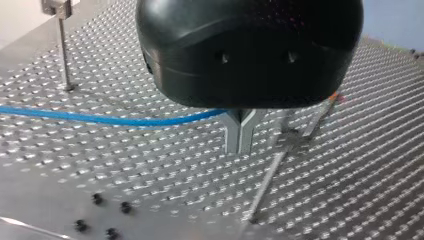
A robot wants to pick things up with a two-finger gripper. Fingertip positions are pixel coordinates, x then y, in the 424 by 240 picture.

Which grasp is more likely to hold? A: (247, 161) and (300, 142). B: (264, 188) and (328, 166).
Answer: A

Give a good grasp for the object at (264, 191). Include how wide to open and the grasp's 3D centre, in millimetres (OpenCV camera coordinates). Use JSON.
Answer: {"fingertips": [[257, 140], [308, 163]], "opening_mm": 50, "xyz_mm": [62, 21, 280]}

